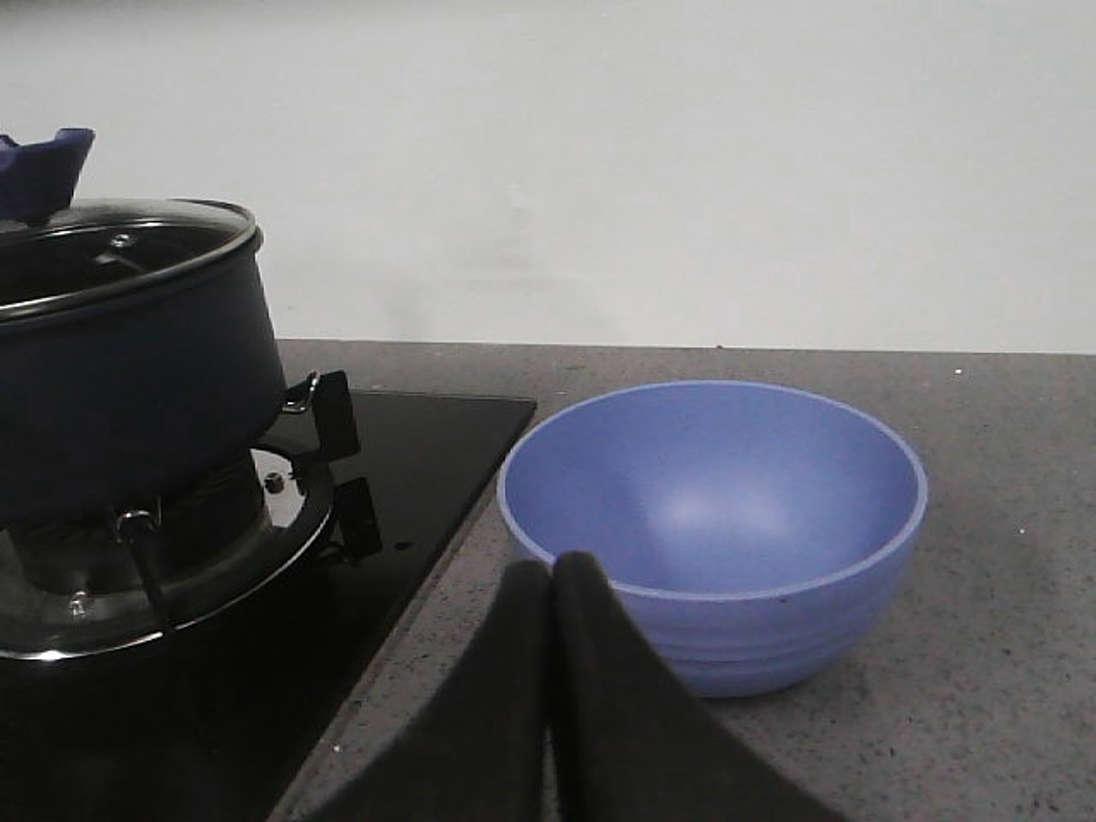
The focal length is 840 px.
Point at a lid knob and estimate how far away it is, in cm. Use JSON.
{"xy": [40, 172], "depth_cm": 34.3}
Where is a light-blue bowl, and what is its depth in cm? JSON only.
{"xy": [747, 512], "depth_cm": 36.2}
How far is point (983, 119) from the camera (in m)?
0.50
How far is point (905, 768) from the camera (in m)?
0.27
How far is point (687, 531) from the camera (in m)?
0.36
